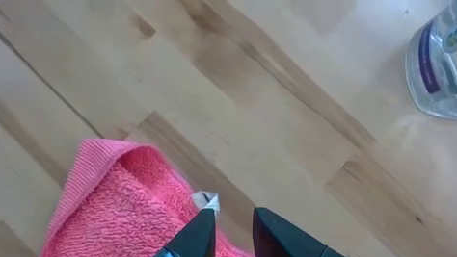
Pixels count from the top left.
- Forward distance along the approach axis, fingertips to the pink towel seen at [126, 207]?
- It's 7.9 cm.
